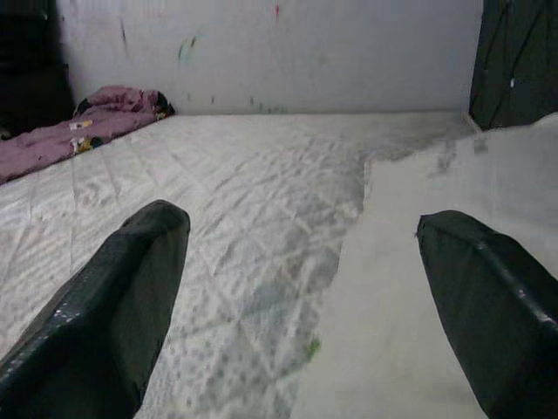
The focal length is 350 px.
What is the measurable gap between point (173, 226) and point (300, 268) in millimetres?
462

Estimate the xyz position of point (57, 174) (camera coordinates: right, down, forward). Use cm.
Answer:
(-64.0, -9.2, 103.4)

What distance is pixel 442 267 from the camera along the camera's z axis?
9.1 cm

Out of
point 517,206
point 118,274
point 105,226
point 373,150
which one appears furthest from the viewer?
point 373,150

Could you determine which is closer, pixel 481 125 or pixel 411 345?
pixel 411 345

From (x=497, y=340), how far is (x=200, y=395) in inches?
13.94

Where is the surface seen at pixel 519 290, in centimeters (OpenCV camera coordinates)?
(4.3, 1.5, 6.4)

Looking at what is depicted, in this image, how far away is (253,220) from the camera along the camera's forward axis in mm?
676

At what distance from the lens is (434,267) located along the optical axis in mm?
96

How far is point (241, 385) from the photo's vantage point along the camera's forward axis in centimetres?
36.7

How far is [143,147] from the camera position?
1.20 m

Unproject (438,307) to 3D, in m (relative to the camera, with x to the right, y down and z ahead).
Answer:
(0.043, 0.027, 0.095)

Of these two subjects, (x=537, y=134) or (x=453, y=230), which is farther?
(x=537, y=134)

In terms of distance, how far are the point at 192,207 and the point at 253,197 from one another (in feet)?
0.42

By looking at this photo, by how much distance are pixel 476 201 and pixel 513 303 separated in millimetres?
292

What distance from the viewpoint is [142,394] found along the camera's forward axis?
2.86 inches

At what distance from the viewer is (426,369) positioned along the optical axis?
0.21 m

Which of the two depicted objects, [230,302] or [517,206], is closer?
[517,206]

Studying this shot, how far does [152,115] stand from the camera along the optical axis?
1535 millimetres

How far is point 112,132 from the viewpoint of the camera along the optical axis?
134.7 centimetres

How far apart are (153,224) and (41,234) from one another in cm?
75.9

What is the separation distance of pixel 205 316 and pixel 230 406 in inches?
5.15

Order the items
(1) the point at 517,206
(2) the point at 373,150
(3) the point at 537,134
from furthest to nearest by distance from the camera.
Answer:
(2) the point at 373,150
(3) the point at 537,134
(1) the point at 517,206
